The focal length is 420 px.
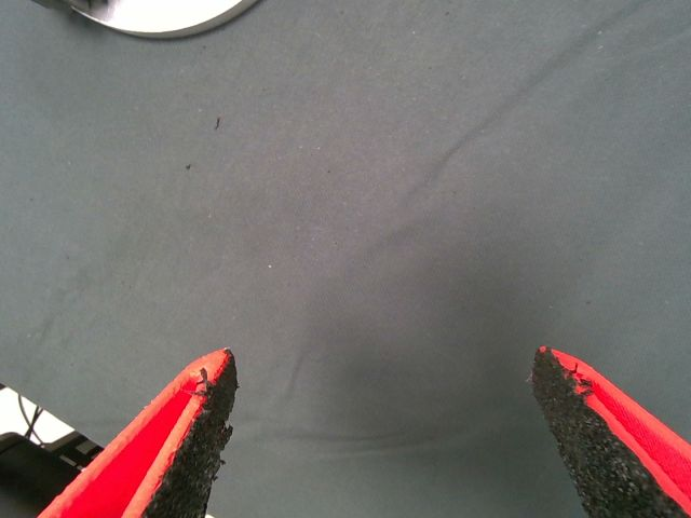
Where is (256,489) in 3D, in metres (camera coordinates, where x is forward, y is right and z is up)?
(0.207, -0.046, -0.112)

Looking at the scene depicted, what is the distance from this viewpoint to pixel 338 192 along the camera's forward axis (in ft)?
0.57

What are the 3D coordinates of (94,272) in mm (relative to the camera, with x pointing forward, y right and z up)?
(195, -120, -3)

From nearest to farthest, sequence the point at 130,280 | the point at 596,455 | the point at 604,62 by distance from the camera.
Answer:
the point at 596,455 < the point at 604,62 < the point at 130,280

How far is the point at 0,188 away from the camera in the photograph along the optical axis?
192 mm

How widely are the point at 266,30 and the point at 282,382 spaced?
151 millimetres

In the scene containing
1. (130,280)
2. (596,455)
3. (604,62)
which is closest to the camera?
(596,455)

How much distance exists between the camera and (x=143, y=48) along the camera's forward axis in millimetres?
172

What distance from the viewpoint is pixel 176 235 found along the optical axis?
0.611ft

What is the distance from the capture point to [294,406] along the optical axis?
0.643 ft

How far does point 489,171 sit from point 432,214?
0.03 m

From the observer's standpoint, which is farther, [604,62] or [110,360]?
[110,360]

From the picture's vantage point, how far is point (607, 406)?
74 mm

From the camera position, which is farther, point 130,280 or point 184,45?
point 130,280

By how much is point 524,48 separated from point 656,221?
0.280 ft

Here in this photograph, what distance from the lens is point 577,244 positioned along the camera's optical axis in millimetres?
167

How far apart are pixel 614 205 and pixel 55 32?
9.56 inches

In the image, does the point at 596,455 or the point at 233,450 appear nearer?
the point at 596,455

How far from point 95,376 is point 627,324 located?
0.807ft

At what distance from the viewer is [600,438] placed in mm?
72

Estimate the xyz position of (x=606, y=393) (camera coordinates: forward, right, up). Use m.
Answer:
(0.075, 0.047, -0.023)

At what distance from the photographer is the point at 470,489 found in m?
0.19

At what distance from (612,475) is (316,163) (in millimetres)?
142
